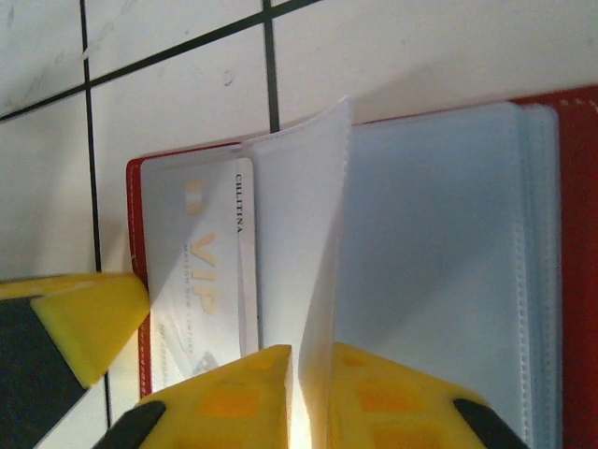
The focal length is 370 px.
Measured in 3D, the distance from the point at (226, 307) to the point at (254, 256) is 1 inch.
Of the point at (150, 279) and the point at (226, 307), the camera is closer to the point at (226, 307).
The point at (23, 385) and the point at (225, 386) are 3 inches apart.
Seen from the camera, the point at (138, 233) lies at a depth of 6 inches.
